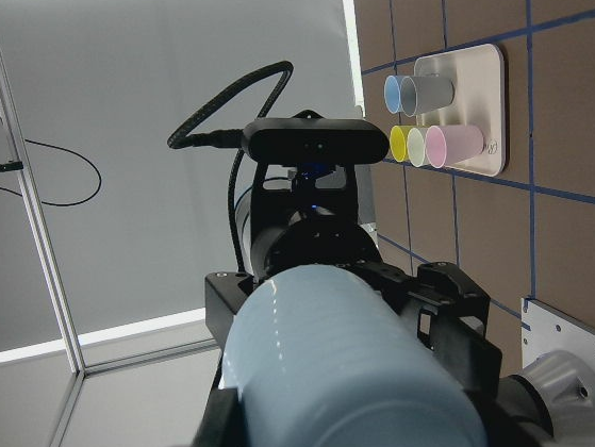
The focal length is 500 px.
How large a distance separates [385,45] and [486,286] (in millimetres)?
635

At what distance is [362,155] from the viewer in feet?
0.98

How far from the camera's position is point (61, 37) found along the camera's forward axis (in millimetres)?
2144

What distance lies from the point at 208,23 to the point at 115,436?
5.756 ft

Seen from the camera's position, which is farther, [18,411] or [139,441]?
[18,411]

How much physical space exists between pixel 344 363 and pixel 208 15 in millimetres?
2358

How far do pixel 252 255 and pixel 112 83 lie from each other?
216.7 centimetres

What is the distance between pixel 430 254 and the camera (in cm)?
118.2

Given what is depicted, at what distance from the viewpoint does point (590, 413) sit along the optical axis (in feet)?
2.22

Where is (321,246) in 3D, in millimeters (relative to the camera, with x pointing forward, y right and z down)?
(284, 14, 13)

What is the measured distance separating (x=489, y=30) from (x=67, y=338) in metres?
1.25

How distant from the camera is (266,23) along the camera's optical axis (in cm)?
229.3

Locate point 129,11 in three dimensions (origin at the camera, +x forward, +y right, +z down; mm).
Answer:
(2169, -724, -915)

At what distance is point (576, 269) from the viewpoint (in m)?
0.71

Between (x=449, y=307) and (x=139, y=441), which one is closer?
(x=449, y=307)

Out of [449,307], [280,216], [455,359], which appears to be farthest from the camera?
[280,216]

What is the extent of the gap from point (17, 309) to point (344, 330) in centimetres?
256.9

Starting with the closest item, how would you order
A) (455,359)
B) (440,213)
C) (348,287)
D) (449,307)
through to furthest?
(348,287) < (455,359) < (449,307) < (440,213)

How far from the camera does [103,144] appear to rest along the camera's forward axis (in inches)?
89.49

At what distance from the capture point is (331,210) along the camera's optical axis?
31.0 cm

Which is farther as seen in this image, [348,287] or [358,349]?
[348,287]

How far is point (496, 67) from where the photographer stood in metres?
0.81

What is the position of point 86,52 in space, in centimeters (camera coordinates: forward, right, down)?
(217.6, -90.8, -73.7)
